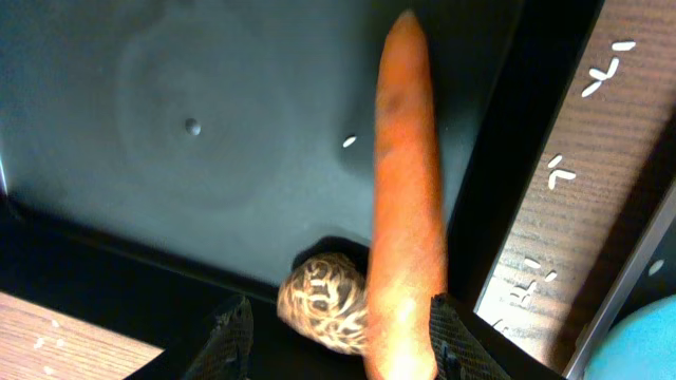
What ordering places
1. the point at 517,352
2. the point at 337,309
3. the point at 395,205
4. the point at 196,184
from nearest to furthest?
the point at 517,352
the point at 395,205
the point at 337,309
the point at 196,184

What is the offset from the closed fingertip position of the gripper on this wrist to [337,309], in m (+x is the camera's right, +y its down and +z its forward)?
(0.000, 0.016, 0.049)

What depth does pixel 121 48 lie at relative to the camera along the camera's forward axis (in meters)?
0.15

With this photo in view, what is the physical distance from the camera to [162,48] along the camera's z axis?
0.15 m

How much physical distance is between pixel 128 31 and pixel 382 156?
12.8cm

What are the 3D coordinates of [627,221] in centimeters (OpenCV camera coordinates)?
(11.1, 1.2, 13.1)

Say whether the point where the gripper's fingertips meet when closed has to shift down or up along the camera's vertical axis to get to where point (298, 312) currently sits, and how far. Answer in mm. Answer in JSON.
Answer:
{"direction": "down", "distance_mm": 21}

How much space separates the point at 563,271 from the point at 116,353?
271 mm

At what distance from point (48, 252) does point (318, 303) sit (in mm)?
158

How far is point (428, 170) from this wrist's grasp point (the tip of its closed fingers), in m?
0.05

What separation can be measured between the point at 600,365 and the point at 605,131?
9.8 centimetres

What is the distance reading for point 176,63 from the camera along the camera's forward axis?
0.15 m

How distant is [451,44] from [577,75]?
0.04 m

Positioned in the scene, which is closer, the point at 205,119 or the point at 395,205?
the point at 395,205

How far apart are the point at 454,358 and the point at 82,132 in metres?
0.20

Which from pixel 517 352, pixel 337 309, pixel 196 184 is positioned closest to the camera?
pixel 517 352

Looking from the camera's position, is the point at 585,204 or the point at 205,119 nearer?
the point at 585,204

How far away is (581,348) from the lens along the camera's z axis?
148mm

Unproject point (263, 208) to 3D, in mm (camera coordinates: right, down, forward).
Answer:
(-36, 8, 162)

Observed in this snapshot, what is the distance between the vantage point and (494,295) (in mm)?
153

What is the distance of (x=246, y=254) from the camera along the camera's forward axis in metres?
0.17

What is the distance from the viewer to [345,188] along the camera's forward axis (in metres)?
0.15

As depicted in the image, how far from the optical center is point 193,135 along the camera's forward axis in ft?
0.52

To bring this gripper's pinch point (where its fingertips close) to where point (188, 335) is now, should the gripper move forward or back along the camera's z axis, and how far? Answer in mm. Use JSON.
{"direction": "back", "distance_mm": 27}

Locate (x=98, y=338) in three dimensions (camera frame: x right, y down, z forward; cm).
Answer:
(-16.4, 10.0, 23.0)

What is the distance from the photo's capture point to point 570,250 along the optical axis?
0.457ft

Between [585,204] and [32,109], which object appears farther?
[32,109]
